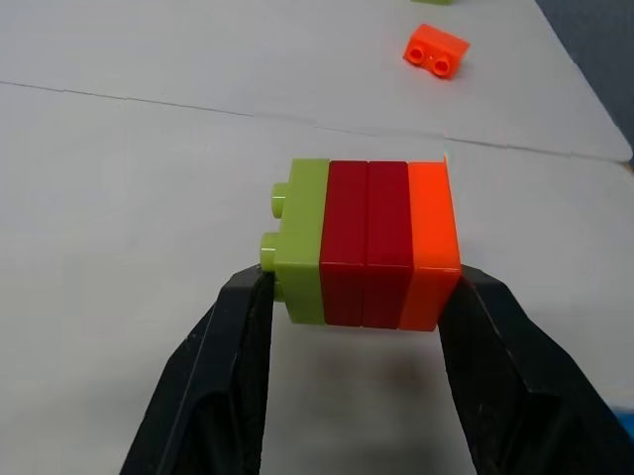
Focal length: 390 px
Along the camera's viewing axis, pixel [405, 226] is 88 millimeters out.
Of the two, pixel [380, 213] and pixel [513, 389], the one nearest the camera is pixel [513, 389].
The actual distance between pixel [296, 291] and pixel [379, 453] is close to 53 millimeters.
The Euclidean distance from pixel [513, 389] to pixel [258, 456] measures 48 millimeters.
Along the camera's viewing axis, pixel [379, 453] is 106 millimeters out.
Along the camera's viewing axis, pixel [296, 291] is 93 millimeters out.
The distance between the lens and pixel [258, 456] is 75 millimeters.
